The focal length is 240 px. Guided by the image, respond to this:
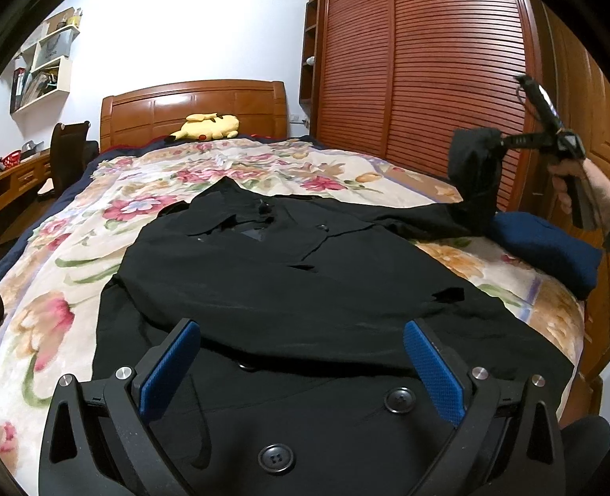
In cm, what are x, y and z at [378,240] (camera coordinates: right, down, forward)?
(10.5, -1.1, 34.2)

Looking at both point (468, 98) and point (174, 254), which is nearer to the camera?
point (174, 254)

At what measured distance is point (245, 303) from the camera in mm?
202

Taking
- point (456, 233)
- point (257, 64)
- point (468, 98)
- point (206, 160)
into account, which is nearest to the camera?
point (456, 233)

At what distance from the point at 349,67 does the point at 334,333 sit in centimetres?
126.3

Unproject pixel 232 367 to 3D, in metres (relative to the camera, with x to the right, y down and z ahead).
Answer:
(-0.053, 0.087, 0.158)

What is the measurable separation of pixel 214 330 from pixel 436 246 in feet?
1.135

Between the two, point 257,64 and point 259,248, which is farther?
point 257,64

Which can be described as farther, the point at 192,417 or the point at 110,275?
the point at 110,275

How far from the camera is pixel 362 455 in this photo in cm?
9.7

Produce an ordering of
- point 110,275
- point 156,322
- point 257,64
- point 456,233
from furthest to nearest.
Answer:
point 257,64 → point 456,233 → point 110,275 → point 156,322

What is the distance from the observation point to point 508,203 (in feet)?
1.738

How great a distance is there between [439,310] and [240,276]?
198mm

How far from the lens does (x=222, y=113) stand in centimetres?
124.5

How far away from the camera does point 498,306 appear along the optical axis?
0.621 ft

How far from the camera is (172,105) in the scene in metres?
1.097

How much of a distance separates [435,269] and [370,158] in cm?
56.8

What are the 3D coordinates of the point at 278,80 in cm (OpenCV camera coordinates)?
(-17.2, -112.1, 134.8)

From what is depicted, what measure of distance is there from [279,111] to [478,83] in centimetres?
121.8

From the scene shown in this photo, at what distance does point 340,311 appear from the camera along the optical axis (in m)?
0.208

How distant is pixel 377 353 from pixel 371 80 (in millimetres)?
1127

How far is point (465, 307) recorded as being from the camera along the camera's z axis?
0.634ft

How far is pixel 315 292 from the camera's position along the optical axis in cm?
23.1
